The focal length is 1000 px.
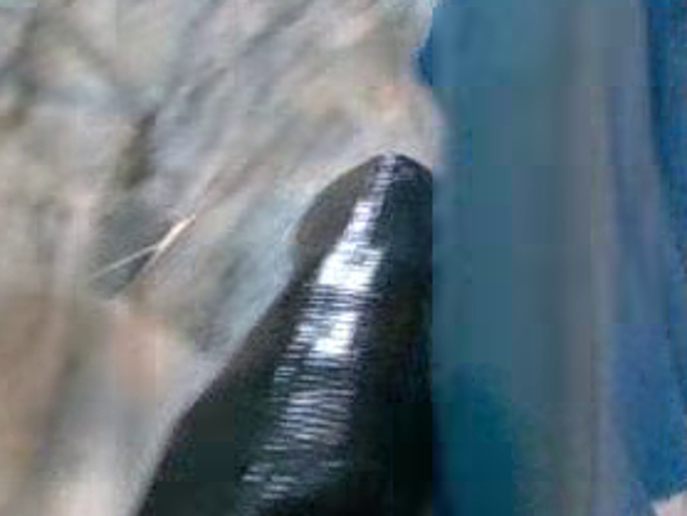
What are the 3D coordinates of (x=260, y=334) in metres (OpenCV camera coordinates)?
(-0.005, 0.005, 0.071)

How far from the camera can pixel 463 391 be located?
6.7cm

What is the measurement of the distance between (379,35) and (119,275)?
364 mm

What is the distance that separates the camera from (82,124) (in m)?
1.084

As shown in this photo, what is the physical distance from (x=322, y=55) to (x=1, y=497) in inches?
20.31

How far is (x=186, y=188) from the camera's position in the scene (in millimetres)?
1020

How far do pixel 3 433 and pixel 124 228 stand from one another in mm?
210

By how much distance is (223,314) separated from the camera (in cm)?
94.2

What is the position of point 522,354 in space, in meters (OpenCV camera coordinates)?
(0.012, 0.006, 0.066)

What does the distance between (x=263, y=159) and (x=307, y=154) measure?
45 millimetres

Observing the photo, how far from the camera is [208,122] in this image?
105.9 cm

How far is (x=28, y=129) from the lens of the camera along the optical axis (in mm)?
1092

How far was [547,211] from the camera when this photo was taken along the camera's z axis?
6.7 centimetres

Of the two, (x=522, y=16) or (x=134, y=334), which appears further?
(x=134, y=334)

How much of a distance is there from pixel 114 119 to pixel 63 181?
0.084 meters

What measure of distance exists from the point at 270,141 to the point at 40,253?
0.238 metres

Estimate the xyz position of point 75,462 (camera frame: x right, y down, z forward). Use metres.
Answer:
(-0.218, 0.170, 0.901)

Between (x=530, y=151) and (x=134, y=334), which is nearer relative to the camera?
(x=530, y=151)

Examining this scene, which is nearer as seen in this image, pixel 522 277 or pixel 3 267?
pixel 522 277

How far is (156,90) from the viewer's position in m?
1.092

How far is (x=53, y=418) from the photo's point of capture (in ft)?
3.035
